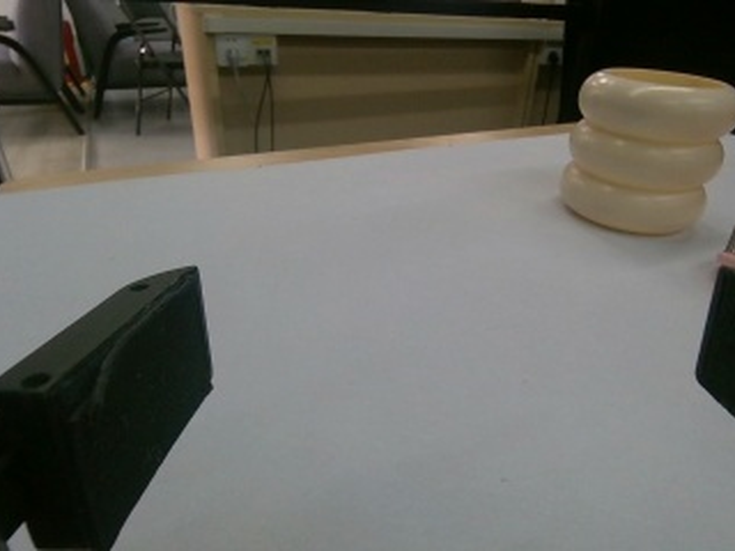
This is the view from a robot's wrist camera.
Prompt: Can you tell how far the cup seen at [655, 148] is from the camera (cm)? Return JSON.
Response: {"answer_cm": 30.7}

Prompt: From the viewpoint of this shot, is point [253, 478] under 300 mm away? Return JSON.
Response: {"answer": true}

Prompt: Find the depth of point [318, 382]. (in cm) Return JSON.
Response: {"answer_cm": 20.8}

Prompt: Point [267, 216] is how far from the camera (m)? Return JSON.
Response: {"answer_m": 0.349}

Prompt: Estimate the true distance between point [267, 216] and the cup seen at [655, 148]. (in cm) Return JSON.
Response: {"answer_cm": 26.0}

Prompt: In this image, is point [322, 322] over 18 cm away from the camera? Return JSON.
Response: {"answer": true}

